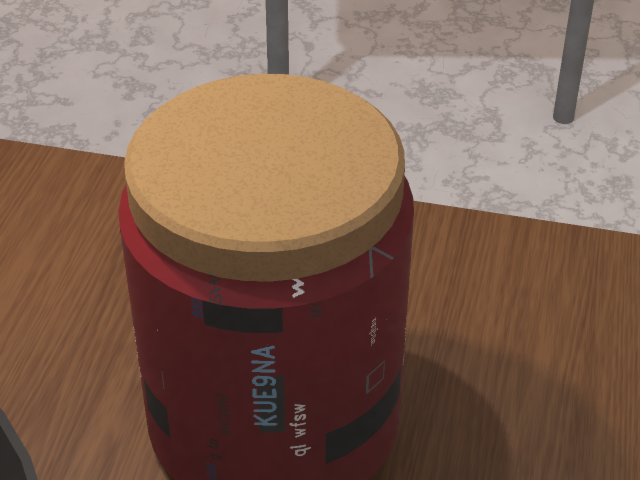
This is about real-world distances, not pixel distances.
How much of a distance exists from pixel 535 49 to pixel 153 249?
1.53 m

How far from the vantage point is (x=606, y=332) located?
48.6 cm

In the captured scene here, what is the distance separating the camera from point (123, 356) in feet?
1.56

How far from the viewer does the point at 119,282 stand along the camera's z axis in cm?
50.5

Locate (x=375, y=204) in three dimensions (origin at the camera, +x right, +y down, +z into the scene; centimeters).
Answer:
(1.5, -1.0, 35.4)

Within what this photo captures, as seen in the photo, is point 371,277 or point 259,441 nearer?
point 371,277

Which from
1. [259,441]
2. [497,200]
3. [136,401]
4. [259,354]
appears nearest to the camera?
[259,354]

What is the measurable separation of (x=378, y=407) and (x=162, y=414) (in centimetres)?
6.9

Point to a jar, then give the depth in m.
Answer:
(268,279), 0.349 m

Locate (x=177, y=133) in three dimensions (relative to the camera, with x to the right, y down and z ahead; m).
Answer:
(-0.042, -0.031, 0.377)

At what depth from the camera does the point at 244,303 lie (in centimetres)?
35.2

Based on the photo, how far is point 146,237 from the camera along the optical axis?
362mm

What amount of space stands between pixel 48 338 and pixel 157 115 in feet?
0.45

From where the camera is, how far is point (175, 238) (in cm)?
34.9

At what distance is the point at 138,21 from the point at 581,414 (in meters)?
1.52

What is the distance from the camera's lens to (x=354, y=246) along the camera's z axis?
35.3 centimetres

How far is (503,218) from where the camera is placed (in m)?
0.53

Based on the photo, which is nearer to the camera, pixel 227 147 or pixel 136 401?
pixel 227 147
